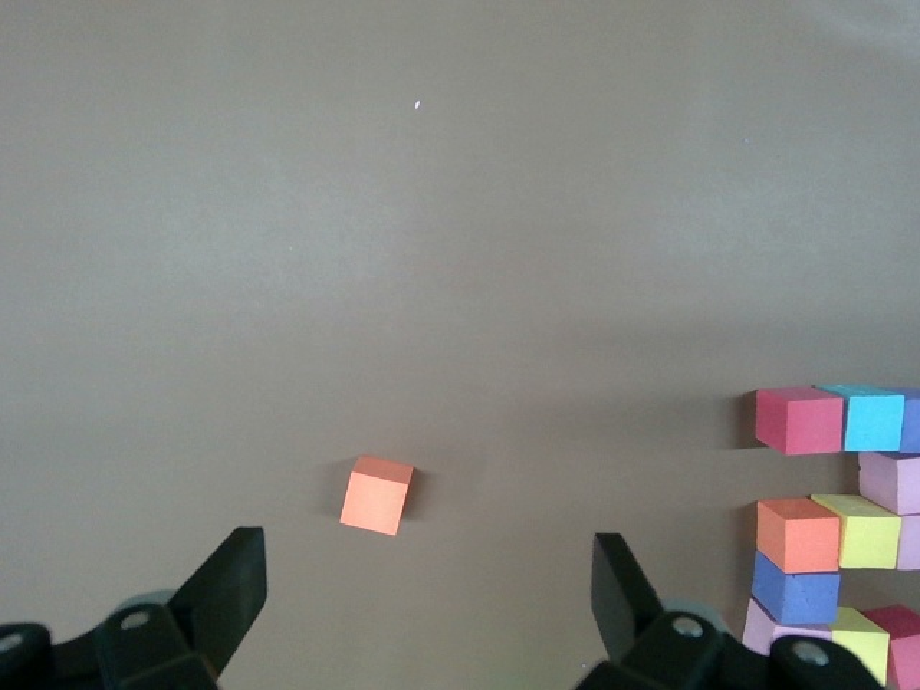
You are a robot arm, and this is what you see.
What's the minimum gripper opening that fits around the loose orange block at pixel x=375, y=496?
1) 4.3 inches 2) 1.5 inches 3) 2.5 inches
3

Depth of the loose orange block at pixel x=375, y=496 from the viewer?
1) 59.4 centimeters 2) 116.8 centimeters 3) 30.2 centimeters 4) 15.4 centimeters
1

